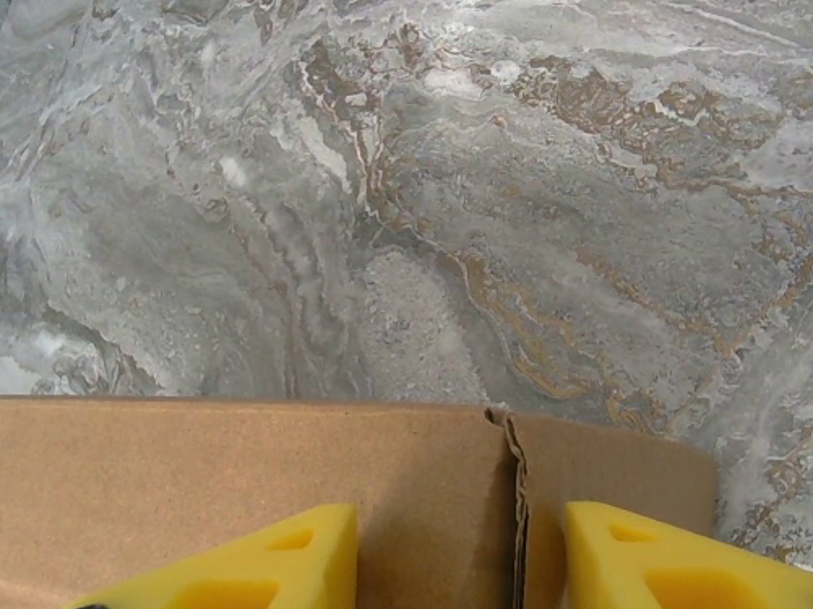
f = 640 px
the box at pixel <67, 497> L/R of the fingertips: Left.
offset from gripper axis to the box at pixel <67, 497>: Left by 8.6 cm and down by 2.6 cm.
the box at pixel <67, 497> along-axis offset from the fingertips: 3.6 cm.
